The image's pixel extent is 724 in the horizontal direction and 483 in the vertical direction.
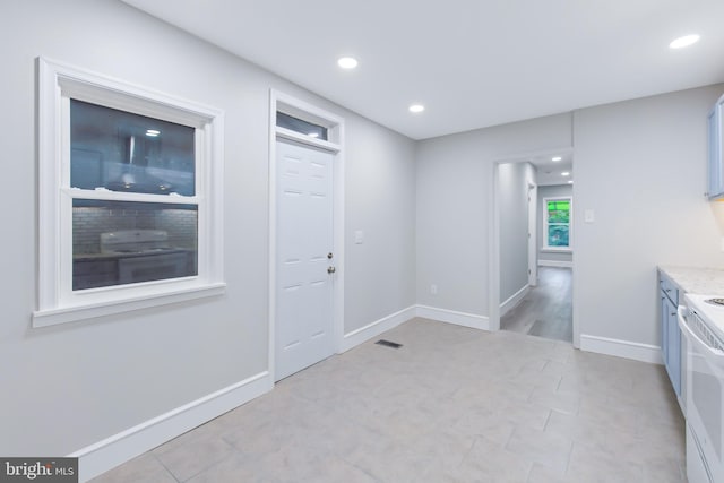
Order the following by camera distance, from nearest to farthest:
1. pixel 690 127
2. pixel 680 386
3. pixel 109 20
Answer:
pixel 109 20 → pixel 680 386 → pixel 690 127

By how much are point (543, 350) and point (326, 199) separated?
2.83 meters

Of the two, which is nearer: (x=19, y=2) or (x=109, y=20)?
(x=19, y=2)

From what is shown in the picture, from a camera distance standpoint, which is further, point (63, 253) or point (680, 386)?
point (680, 386)

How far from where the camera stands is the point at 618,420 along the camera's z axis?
90.6 inches

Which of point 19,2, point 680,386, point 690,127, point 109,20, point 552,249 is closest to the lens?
point 19,2

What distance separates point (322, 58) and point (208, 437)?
2743 millimetres

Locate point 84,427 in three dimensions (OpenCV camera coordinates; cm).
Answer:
(-147, 98, 178)

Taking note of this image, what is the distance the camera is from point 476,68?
268cm

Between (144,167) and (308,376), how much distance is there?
6.89ft

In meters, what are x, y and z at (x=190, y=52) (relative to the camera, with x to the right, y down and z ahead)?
(-1.14, -1.26, 2.23)

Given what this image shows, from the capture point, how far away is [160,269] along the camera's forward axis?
7.16 ft

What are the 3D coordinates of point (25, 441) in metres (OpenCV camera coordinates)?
(-1.61, 0.96, 1.61)

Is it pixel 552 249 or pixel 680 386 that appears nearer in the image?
pixel 680 386

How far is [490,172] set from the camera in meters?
4.26

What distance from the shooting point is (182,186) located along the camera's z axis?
2.29m

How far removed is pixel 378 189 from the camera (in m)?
4.14

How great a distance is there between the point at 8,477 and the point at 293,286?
6.38 ft

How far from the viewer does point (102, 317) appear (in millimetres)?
1845

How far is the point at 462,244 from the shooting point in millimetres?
4520

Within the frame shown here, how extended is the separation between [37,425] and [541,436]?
9.15ft

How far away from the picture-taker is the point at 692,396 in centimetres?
157

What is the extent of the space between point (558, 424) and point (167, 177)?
308cm
